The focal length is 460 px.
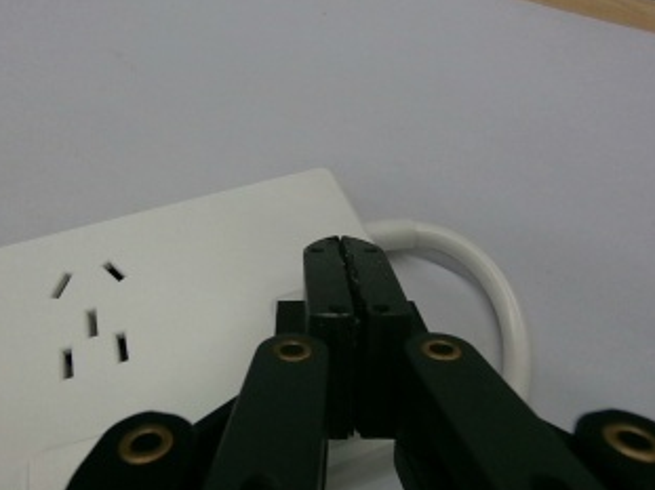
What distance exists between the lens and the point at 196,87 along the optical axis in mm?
212

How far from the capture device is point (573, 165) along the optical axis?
0.612 ft

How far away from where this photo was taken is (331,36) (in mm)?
244

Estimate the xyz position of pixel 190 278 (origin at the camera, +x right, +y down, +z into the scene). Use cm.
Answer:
(-3.6, 0.9, 11.8)

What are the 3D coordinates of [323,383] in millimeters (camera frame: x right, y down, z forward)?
(-1, 19, 63)

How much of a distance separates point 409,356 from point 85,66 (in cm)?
22.9

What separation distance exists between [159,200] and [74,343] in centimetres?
7.3

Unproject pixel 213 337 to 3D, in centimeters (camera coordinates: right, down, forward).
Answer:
(-2.7, 2.2, 10.9)

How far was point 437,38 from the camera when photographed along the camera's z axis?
0.245 meters

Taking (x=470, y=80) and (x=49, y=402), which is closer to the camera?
(x=49, y=402)

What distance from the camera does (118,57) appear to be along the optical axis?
8.93 inches

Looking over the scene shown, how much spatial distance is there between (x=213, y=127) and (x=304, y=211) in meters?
0.084

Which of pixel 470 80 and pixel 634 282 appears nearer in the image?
pixel 634 282

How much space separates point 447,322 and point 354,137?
0.089 m

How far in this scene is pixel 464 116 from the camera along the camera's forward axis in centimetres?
20.4

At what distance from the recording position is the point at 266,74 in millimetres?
220

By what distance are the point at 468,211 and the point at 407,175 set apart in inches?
1.07

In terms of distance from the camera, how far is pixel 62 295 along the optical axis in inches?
4.48

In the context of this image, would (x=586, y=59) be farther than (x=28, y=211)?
Yes

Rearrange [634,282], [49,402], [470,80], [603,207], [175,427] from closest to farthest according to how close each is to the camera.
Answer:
[175,427], [49,402], [634,282], [603,207], [470,80]

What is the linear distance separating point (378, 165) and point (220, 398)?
11.5 centimetres

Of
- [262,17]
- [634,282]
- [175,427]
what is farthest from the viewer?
[262,17]

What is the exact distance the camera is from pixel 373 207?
169mm
